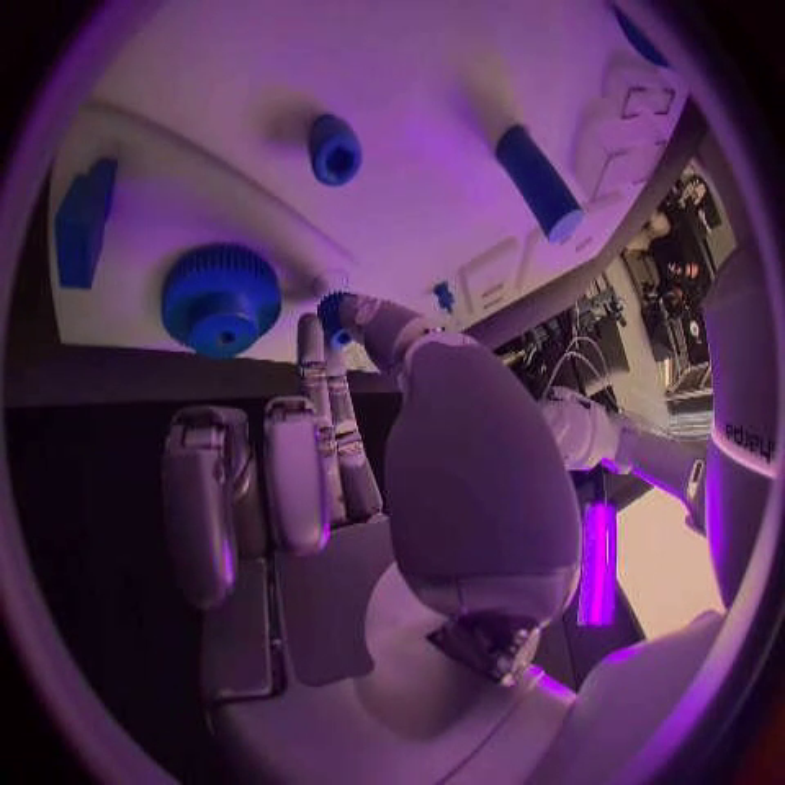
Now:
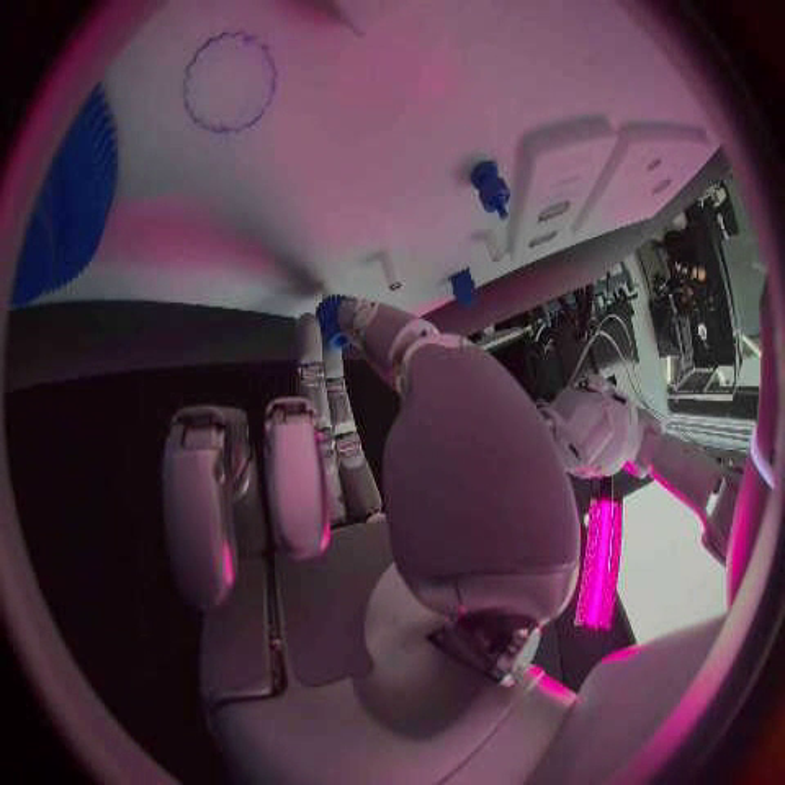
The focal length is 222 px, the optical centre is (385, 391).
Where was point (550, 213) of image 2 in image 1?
[492, 288]
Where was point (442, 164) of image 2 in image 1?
[414, 288]
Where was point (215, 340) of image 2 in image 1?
[271, 382]
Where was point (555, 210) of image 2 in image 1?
[495, 285]
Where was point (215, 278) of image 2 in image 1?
[290, 349]
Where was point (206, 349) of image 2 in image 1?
[264, 387]
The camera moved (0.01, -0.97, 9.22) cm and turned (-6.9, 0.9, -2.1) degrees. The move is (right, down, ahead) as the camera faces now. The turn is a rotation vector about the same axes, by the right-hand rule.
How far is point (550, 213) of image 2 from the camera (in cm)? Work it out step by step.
In image 1: (492, 288)
Lens distortion: too large to triangulate
Estimated depth ≈ 11.1 cm
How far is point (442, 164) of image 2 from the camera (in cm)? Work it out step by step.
In image 1: (414, 288)
Lens distortion: too large to triangulate
Estimated depth ≈ 7.5 cm
